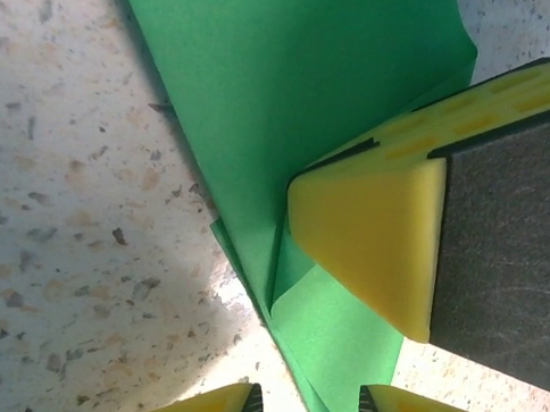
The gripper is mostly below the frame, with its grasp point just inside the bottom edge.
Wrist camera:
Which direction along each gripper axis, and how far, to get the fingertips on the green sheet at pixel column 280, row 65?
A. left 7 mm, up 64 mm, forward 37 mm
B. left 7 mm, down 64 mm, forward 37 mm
A
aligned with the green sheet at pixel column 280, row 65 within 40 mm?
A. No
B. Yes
A
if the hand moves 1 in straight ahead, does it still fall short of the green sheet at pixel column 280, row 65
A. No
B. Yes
B
